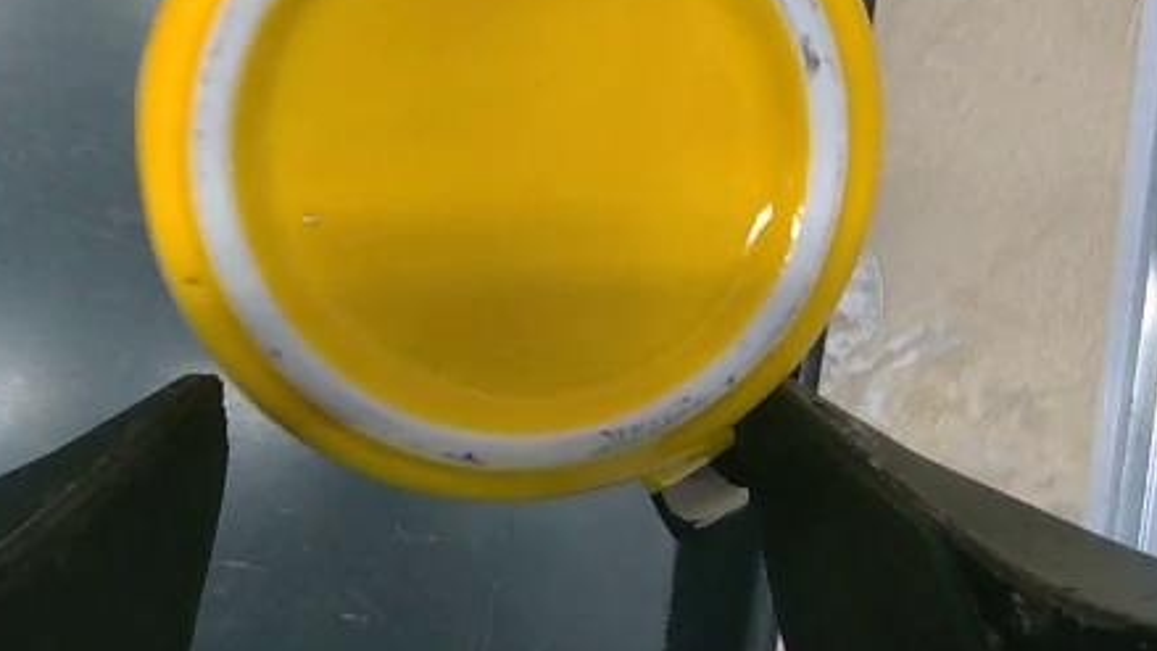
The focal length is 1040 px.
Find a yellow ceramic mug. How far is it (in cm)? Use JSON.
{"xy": [509, 112], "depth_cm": 11.0}
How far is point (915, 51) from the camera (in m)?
0.196
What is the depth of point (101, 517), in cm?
10.0
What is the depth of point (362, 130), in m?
0.108
